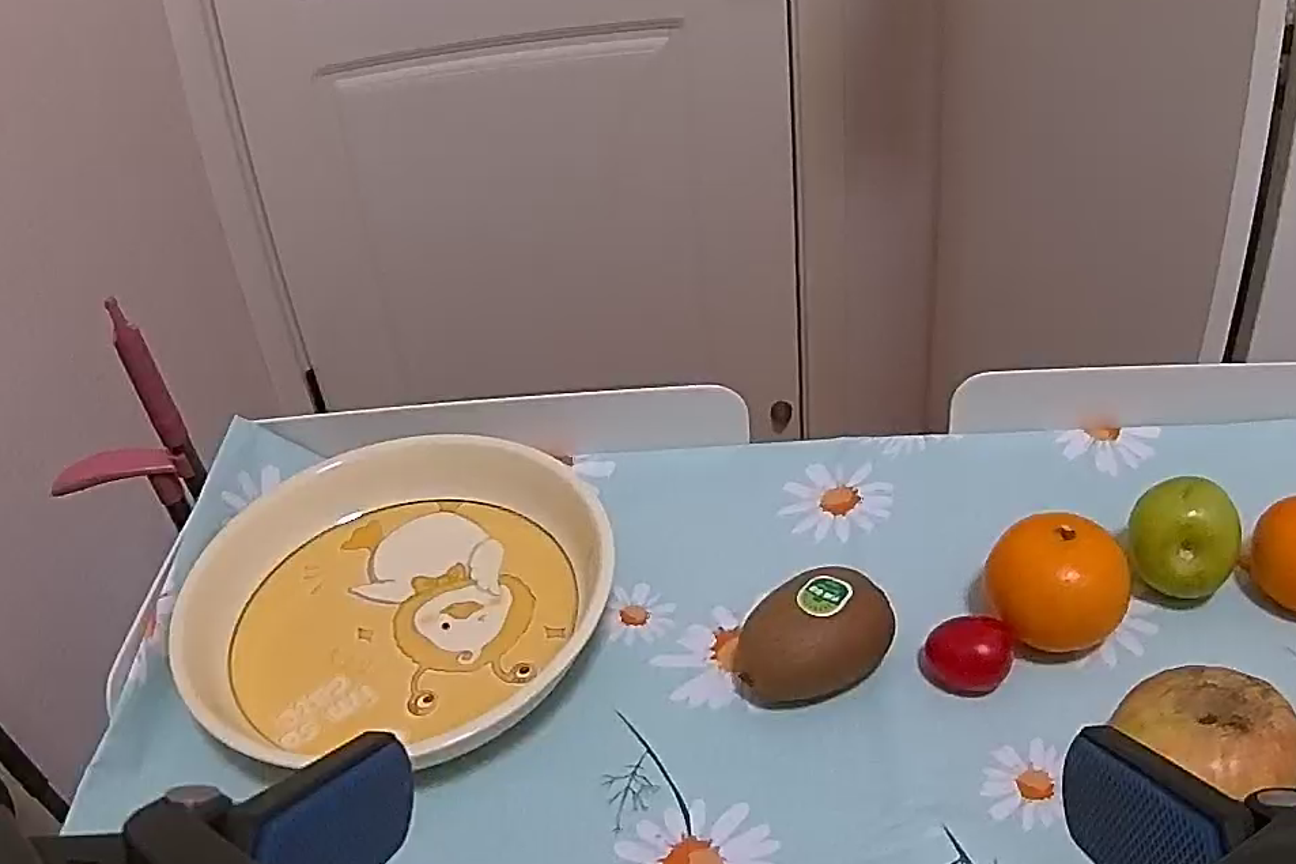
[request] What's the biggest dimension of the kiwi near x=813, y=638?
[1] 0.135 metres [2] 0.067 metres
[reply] 2
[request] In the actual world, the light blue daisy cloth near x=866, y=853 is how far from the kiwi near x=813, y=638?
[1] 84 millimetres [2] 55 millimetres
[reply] 1
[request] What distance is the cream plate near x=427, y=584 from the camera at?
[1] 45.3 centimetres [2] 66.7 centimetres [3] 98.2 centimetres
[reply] 1
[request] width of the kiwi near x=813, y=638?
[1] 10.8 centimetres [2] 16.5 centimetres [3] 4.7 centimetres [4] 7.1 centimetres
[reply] 3
